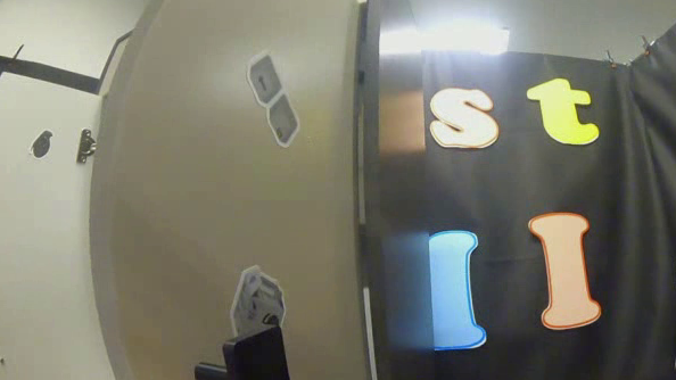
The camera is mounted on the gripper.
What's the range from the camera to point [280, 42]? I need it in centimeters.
roughly 21.1 centimeters
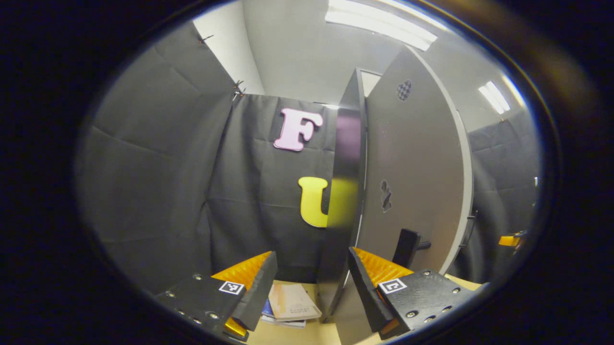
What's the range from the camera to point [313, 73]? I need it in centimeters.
roughly 202.9 centimeters
